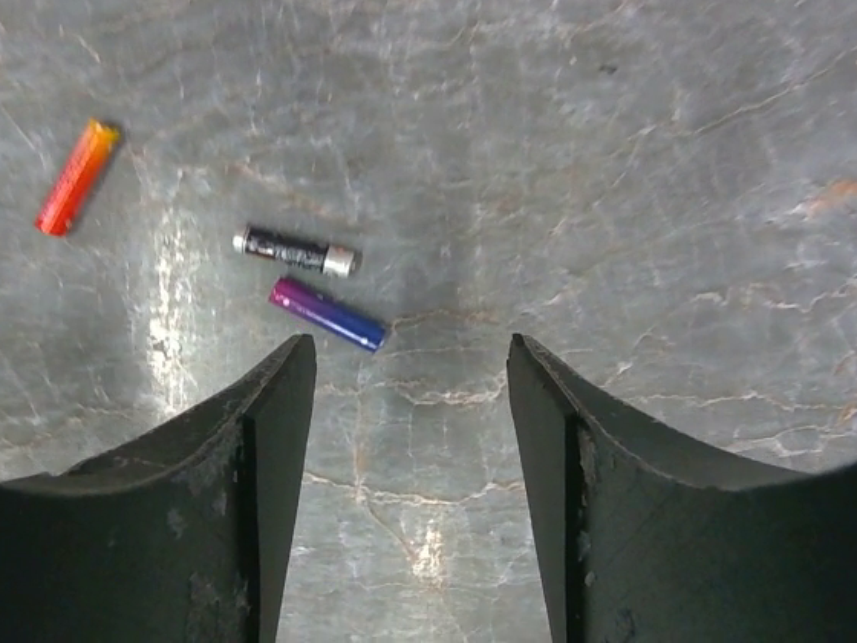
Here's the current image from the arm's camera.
Does the purple battery at x=290, y=294 lie left or right of the jaws?
Answer: Left.
Does the small black battery at x=265, y=244 lie left or right of the jaws?
Answer: Left.
Does the red-orange battery at x=95, y=144 lie left or right of the jaws?
Answer: Left.
how far ahead of the gripper tips is the small black battery at x=265, y=244 along its axis
(Unit: metres)
Answer: 0.064 metres.
How far does the hand need to go straight ahead to be even with the purple battery at x=290, y=294? (Unit: metres)
Answer: 0.050 metres.
